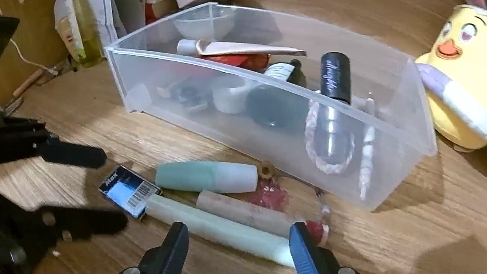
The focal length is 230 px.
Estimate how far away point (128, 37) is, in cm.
17.7
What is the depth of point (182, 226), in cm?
10.3
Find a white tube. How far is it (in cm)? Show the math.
Location: (252, 241)
Endpoints: (217, 242), (225, 219)
Apparent size = sqrt((225 - 217)^2 + (242 - 219)^2) = 24 px
Physical size ≈ 1.4 cm
Distance from the camera = focal length * physical size / apparent size = 230 * 1.4 / 24 = 13.4 cm
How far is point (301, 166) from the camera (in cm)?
15.7
